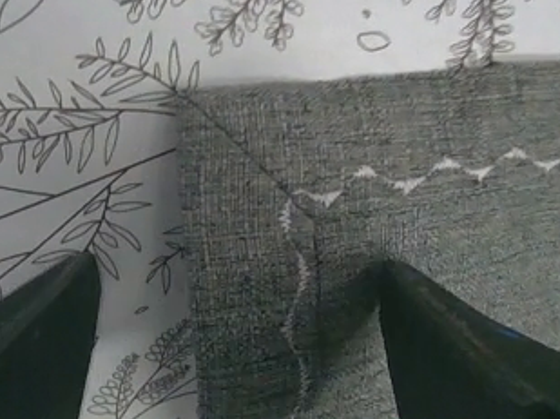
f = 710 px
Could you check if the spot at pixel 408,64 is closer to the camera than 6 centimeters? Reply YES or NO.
NO
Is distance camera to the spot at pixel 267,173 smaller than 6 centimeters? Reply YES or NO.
NO
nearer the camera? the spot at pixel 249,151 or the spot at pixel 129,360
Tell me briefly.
the spot at pixel 249,151
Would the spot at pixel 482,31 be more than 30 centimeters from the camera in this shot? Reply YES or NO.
NO
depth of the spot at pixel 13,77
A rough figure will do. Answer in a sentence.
It's about 13 centimeters away.
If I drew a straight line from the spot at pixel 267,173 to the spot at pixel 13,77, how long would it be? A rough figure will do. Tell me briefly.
5 centimeters or so.
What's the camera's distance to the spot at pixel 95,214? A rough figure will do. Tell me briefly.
Roughly 14 centimeters from the viewpoint.
